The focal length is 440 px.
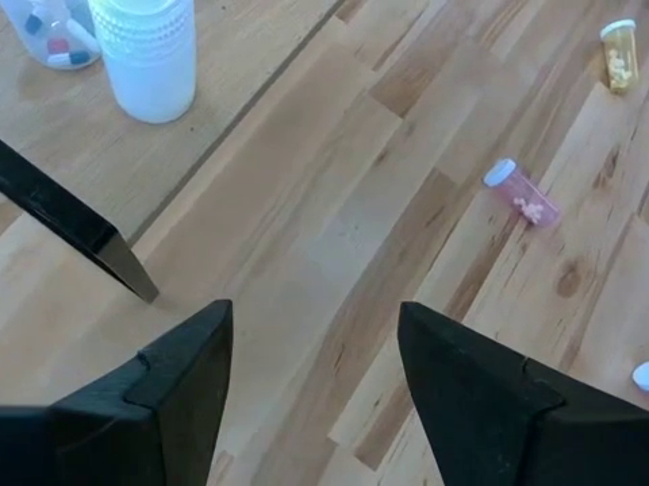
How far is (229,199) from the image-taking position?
1.089 ft

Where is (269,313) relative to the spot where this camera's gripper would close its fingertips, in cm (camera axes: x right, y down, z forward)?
(-4.1, 3.3, 21.3)

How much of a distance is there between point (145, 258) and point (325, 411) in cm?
17.2

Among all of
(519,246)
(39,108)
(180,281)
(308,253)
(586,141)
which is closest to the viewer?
(39,108)

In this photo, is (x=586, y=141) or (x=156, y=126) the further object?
(x=586, y=141)

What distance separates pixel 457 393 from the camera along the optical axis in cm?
8.0

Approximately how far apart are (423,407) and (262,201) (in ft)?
0.862

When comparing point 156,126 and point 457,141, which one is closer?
point 156,126

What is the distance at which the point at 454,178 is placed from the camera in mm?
389

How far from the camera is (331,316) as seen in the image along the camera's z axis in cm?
33.5

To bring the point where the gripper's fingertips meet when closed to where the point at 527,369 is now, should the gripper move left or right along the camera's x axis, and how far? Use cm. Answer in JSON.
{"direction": "right", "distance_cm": 3.3}

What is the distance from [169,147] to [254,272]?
6.34 inches

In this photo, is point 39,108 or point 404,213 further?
point 404,213

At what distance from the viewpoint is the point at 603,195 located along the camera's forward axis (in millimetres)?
426

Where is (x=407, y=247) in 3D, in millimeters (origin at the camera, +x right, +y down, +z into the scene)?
(66, 4, 363)

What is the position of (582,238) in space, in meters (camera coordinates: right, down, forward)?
(0.227, -0.004, 0.409)

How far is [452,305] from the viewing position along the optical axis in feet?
1.189

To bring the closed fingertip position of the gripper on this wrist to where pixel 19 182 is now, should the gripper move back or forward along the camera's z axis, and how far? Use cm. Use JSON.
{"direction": "forward", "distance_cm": 1.8}

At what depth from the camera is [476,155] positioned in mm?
400

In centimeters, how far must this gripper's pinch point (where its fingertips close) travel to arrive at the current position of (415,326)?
2.4

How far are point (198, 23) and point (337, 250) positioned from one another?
0.197 metres

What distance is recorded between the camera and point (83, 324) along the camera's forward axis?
28.6 centimetres

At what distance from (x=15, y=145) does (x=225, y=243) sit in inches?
6.86

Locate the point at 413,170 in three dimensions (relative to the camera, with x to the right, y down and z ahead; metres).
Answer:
(0.074, -0.061, 0.380)

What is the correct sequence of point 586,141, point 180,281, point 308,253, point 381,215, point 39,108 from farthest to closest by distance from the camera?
point 586,141
point 381,215
point 308,253
point 180,281
point 39,108

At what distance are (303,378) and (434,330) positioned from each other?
247 mm

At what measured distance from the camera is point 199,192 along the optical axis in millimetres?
327
